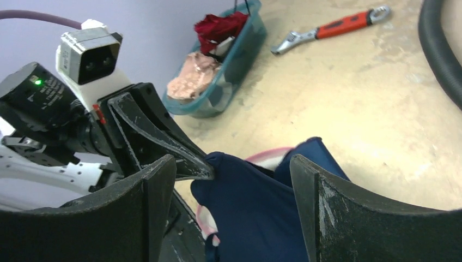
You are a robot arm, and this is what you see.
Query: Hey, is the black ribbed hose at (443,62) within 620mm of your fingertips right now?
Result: yep
